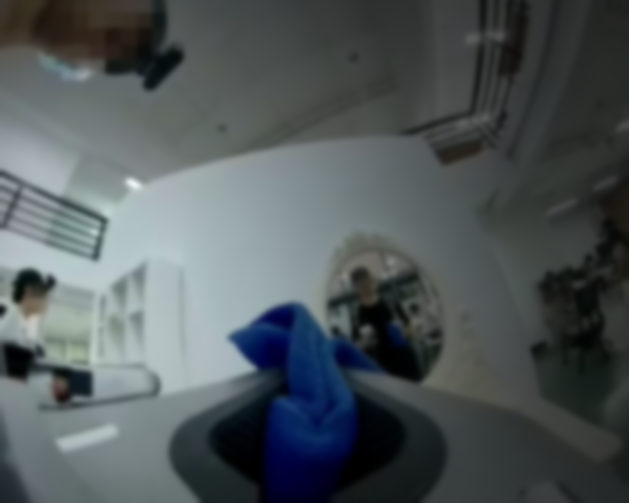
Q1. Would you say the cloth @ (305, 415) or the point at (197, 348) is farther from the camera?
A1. point at (197, 348)

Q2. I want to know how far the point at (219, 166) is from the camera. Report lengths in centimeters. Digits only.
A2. 159.1

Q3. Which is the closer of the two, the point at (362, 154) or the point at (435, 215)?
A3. point at (435, 215)

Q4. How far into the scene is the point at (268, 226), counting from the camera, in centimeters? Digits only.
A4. 114.7

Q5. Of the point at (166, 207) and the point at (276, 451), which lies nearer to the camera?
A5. point at (276, 451)

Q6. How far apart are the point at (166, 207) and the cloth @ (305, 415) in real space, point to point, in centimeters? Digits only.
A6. 226.1

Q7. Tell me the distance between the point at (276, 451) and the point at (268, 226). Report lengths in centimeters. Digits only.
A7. 113.7

